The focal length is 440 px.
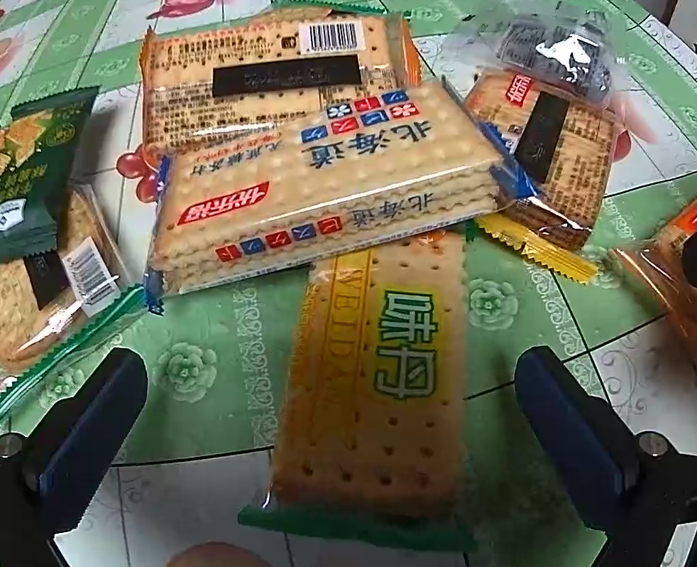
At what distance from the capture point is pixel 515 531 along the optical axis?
0.346 ft

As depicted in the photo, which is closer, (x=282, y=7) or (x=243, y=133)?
(x=243, y=133)

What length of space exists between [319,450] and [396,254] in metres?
0.061

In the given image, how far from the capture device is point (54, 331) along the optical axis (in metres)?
0.115

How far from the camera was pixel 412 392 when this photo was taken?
10.9cm

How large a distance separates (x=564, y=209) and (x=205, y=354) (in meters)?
0.128

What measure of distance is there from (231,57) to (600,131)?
159 millimetres

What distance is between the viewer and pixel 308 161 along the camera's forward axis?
0.417 ft

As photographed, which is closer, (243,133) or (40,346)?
(40,346)

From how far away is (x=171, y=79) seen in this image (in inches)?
6.02

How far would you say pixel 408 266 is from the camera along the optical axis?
12.8 centimetres

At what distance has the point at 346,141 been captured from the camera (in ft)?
0.424

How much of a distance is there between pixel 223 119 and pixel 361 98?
0.053 metres

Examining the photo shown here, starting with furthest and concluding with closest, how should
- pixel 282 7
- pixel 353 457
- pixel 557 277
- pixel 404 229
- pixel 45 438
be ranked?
1. pixel 282 7
2. pixel 557 277
3. pixel 404 229
4. pixel 353 457
5. pixel 45 438

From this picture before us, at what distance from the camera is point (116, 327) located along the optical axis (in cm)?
13.6

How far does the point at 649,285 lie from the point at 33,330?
0.213m

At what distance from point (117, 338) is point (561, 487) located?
0.491 ft

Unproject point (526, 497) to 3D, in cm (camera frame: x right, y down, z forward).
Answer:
(5.2, 6.4, 11.1)

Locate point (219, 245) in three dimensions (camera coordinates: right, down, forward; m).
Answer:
(-0.036, -0.010, 0.117)

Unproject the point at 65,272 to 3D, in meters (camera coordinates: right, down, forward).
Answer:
(-0.094, -0.001, 0.124)

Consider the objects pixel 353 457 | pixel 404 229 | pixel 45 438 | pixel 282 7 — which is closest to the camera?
pixel 45 438

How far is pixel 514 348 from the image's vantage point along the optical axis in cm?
13.4

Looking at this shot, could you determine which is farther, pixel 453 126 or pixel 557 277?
pixel 557 277
